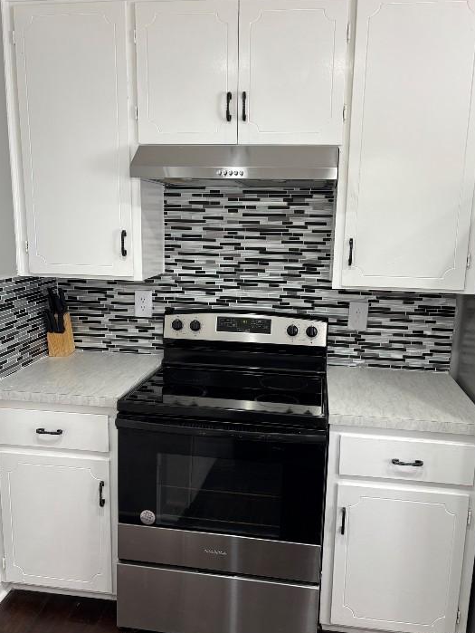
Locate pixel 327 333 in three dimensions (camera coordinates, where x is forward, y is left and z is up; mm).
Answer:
(2315, -398, -75)

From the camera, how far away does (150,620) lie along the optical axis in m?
1.95

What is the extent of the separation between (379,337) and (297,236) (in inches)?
22.5

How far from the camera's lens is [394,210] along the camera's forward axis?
75.7 inches

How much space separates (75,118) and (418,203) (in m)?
1.33

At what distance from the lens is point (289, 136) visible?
6.26 feet

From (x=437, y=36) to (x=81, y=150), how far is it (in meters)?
1.35

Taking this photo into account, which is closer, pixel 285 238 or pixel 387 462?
pixel 387 462

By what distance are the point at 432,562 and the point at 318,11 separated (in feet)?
6.44

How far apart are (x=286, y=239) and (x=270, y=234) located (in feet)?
0.25

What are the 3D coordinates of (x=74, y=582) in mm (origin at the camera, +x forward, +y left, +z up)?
(2079, 638, -1043)

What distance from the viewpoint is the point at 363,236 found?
1.96 metres

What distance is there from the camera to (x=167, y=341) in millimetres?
2332

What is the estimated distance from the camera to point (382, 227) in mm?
1942

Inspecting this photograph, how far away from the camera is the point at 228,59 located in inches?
74.8

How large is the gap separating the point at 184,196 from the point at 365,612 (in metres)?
1.81

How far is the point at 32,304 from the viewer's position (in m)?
2.36

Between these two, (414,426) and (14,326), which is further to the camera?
(14,326)

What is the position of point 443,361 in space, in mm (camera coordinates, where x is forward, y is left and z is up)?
(2290, -899, -197)

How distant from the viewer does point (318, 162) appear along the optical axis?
1816 mm

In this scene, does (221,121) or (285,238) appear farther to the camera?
(285,238)
